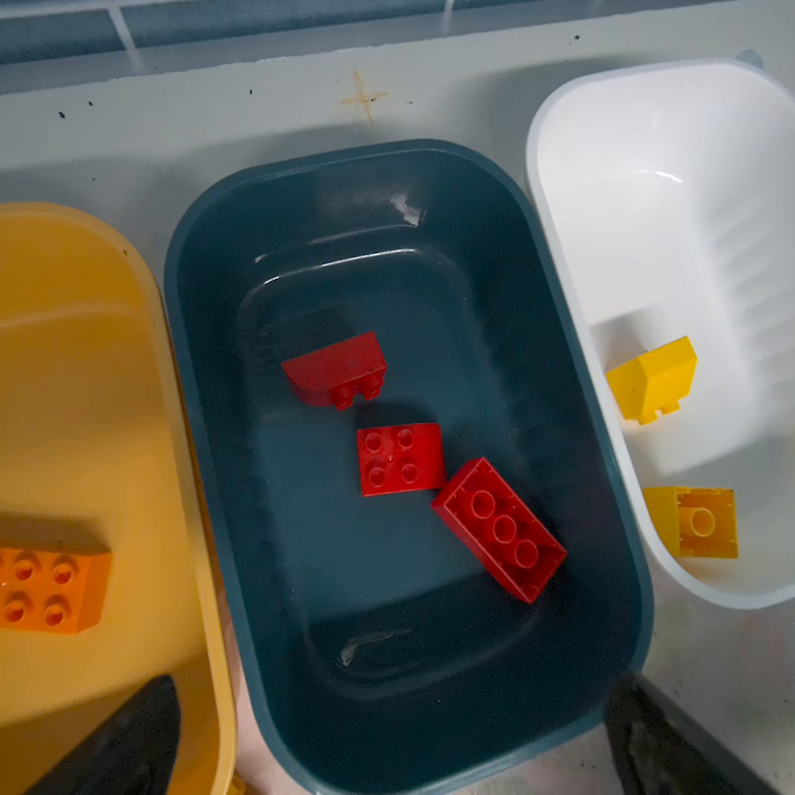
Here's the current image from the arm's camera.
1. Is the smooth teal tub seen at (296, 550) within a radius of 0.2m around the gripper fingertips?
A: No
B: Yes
B
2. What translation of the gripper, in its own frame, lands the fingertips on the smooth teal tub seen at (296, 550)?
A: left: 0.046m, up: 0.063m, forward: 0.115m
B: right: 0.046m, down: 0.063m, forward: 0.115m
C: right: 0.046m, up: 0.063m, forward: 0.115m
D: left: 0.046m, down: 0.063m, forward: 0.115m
D
